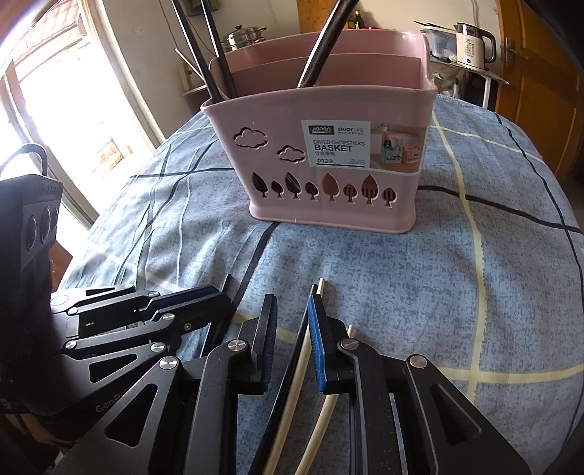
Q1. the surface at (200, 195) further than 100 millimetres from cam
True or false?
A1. True

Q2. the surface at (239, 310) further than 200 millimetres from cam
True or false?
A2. False

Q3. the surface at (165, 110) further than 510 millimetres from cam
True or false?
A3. True

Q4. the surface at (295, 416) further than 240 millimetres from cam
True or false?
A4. False

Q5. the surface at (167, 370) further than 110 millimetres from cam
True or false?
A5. False

